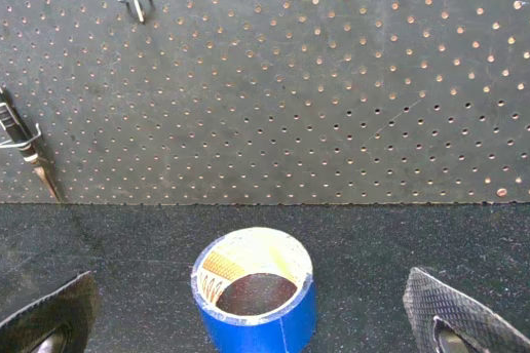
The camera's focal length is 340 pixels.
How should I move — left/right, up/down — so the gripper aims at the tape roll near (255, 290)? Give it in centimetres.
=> Right 0.1 cm, down 15.4 cm
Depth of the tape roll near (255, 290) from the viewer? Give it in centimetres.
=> Approx. 28.9 cm
